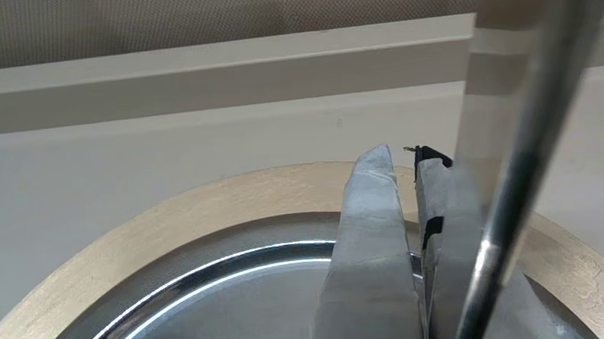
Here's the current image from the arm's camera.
Q1. I want to know how far point (57, 168) is from the camera.
[a] 3.9 centimeters [b] 25.7 centimeters [c] 13.7 centimeters [d] 7.4 centimeters
A1. b

Q2. From where this photo was taken, how far away is point (180, 76)?
[a] 48.1 centimeters [b] 11.9 centimeters [c] 5.9 centimeters [d] 23.9 centimeters
A2. d

Q3. depth of point (271, 142)
[a] 24.2 centimeters [b] 12.0 centimeters [c] 48.6 centimeters
A3. a

Q4. For the log: distance between point (101, 64) and point (170, 69)?
[a] 2.0 centimeters [b] 1.2 centimeters [c] 3.4 centimeters
A4. c

Q5. What depth would a depth sensor at the camera report for point (170, 69)?
[a] 23.7 centimeters [b] 34.8 centimeters
A5. a

